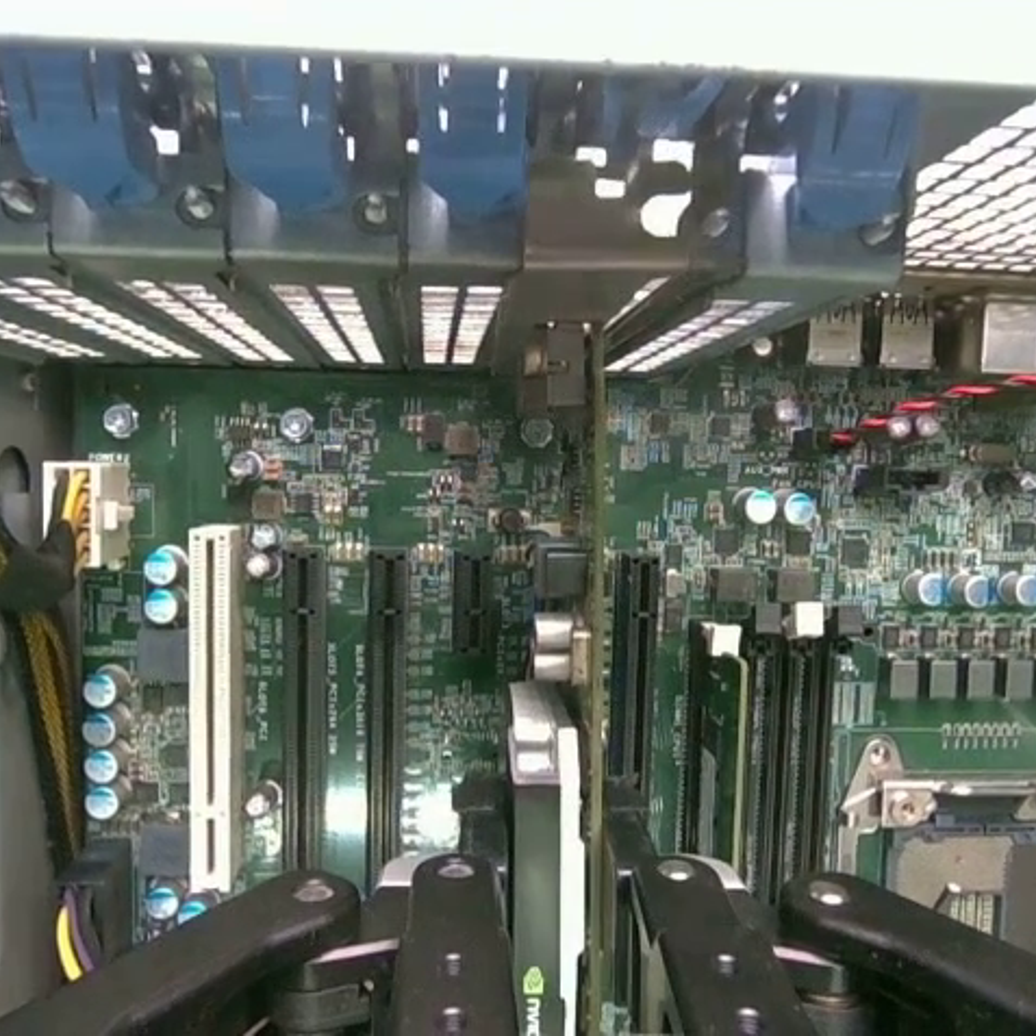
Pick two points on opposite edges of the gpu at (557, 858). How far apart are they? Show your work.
Actual span ≈ 1.0 cm
Edges: (514, 859), (583, 858)
Apparent span = √((583 - 514)² + (859 - 858)²) = 69 px
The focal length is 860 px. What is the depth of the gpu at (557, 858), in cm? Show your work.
Depth = focal length × actual span / apparent span = 860 × 1.0 / 69 = 12.5 cm
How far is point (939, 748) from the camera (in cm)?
22.6
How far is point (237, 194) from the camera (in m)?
0.10
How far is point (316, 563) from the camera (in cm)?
20.8
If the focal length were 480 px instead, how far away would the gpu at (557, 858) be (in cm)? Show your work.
Depth = focal length × actual span / apparent span = 480 × 1.0 / 69 = 7.0 cm
